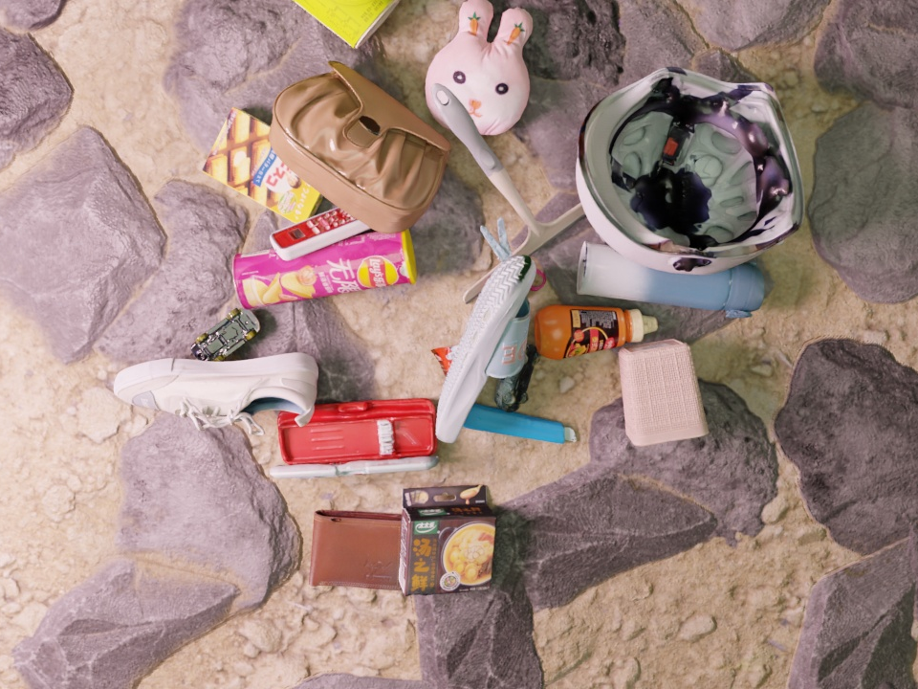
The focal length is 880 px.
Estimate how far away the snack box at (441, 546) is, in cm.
110.5
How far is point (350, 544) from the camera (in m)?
1.115
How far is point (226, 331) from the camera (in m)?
1.069
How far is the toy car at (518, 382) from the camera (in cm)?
108.7
